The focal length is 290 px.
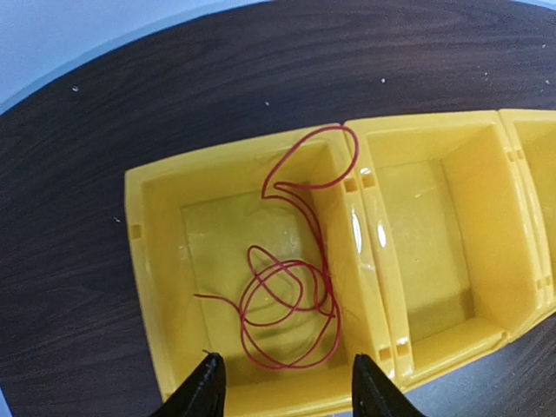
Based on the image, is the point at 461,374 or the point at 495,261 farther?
the point at 461,374

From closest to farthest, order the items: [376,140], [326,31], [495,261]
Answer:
[376,140]
[495,261]
[326,31]

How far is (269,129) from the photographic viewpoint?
0.755ft

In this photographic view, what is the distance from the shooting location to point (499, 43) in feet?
0.873

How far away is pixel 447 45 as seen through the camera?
257mm

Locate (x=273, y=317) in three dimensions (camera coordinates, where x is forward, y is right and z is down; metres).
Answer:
(0.207, -0.009, 0.074)

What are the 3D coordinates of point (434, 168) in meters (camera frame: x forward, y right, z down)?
(0.229, 0.130, -0.043)

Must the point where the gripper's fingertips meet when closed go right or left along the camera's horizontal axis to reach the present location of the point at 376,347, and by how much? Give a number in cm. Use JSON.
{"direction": "right", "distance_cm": 4.5}

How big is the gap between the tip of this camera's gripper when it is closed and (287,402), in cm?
9.4

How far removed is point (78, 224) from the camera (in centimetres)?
21.2

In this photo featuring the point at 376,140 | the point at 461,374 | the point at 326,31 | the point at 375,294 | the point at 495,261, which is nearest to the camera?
the point at 375,294

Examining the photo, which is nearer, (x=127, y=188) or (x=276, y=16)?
(x=127, y=188)

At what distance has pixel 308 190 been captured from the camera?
0.220 metres

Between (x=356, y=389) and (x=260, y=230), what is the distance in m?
0.146

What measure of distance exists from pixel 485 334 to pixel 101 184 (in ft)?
1.098

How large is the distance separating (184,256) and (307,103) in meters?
0.158

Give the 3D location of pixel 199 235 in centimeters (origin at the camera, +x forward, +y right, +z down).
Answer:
(21.1, -6.4, 1.4)

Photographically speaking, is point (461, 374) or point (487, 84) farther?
point (487, 84)

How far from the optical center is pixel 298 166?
0.568 feet

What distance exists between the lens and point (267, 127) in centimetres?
23.0

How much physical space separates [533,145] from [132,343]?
419 millimetres

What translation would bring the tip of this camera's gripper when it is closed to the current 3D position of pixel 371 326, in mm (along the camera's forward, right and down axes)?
(41, 41, 1)

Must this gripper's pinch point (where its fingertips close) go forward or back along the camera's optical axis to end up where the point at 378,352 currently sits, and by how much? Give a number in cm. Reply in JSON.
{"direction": "forward", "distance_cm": 3.9}

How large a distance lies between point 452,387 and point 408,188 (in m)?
0.185

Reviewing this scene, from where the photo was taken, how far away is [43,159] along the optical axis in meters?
0.220

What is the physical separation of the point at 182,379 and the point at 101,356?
0.124 metres

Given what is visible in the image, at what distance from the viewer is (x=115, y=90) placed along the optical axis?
0.763ft
